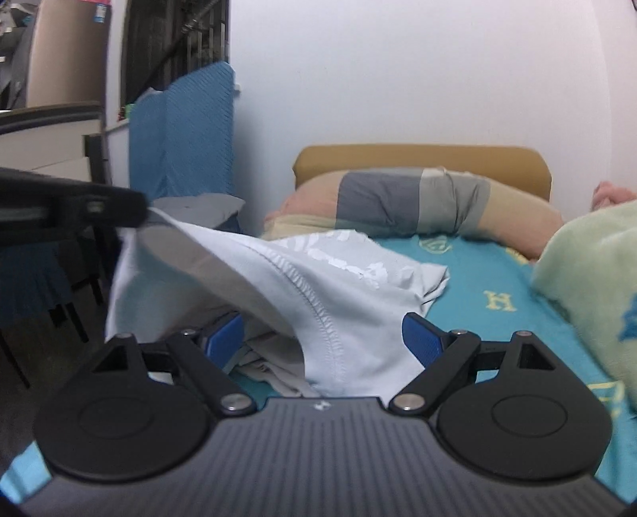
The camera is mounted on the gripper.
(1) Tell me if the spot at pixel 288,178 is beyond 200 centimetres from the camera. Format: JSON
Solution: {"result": false}
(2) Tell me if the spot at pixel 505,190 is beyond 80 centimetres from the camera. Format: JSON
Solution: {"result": false}
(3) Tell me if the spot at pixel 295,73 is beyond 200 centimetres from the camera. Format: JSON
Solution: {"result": false}
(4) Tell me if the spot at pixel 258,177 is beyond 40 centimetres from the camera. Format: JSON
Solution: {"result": true}
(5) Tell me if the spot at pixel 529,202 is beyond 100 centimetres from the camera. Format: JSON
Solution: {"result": false}
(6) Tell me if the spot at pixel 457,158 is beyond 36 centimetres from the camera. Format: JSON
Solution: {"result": true}
